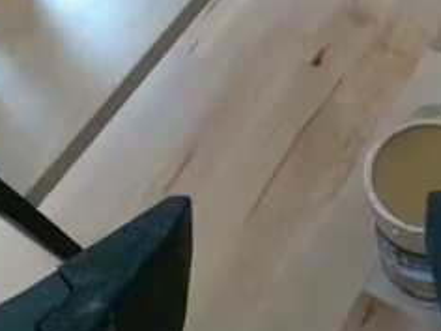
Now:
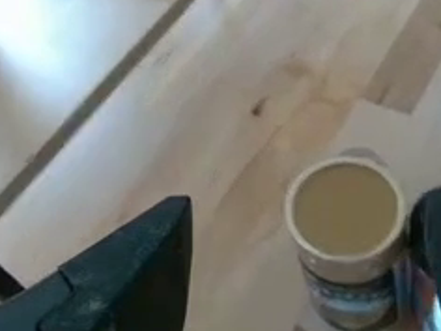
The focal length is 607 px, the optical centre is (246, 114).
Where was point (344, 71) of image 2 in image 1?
[411, 19]
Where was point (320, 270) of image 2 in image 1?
[400, 240]
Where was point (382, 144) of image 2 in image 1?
out of view
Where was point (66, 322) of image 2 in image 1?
on the gripper
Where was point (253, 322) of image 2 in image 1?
[317, 285]
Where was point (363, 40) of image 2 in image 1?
out of view
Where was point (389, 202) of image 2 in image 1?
out of view
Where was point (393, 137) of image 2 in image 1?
out of view
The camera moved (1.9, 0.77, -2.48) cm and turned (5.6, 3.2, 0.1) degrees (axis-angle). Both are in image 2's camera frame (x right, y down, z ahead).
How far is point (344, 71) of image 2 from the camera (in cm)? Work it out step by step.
Match in image 1: (411, 19)
Lens distortion: small
With the camera's turn undone = (411, 19) rotated by (-5.6, -3.2, -0.1) degrees = (373, 80)
Disparity in x = 373 − 344 = 29 px
Pixels from centre = 373 − 246 = 127 px
Depth = (focal length × move right − pixels from centre × move ahead) / disparity = (607 × 1.9 − 127 × (-2.48)) / 29 = (1153.3 − (-314.96)) / 29 = 1468.26 / 29 = 50.6 cm
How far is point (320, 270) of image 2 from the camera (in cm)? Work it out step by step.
Match in image 1: (400, 240)
Lens distortion: small
With the camera's turn undone = (400, 240) rotated by (-5.6, -3.2, -0.1) degrees = (368, 301)
Disparity in x = 368 − 320 = 48 px
Pixels from centre = 368 − 246 = 122 px
Depth = (focal length × move right − pixels from centre × move ahead) / disparity = (607 × 1.9 − 122 × (-2.48)) / 48 = (1153.3 − (-302.56)) / 48 = 1455.86 / 48 = 30.3 cm
